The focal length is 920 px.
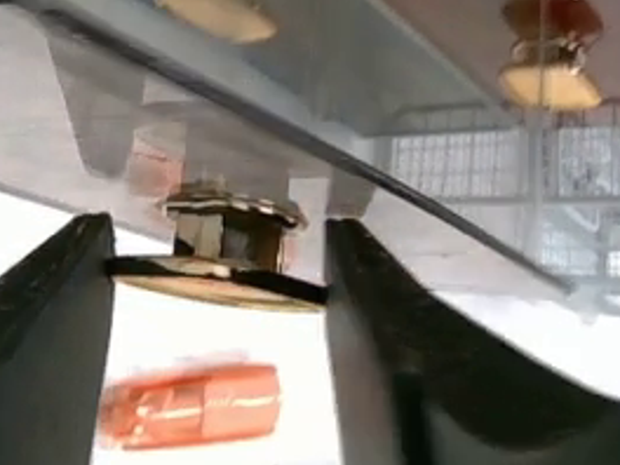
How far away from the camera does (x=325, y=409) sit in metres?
0.409

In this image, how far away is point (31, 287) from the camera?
10.8 centimetres

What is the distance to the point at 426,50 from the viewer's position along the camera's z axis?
315 mm

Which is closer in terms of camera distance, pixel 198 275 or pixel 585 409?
pixel 585 409

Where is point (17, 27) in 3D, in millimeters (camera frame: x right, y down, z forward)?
(-26, -19, 80)

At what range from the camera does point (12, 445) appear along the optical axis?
0.284 feet

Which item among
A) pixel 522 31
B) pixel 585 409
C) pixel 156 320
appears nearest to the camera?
pixel 585 409

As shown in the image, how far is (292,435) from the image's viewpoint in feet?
1.271

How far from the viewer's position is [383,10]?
285mm

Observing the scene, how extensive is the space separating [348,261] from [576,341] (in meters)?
0.648

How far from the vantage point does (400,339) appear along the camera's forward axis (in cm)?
9.4

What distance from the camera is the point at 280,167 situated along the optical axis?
0.126 m

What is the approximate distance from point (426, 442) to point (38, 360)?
4.8 cm

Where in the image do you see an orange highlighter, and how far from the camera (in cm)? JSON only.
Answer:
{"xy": [189, 405], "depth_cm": 31.4}

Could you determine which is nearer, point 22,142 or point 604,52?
point 22,142

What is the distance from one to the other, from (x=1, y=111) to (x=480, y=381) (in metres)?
0.062

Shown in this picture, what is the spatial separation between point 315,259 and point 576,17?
0.539 ft

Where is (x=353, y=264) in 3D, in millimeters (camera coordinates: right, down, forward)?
(5, 4, 118)
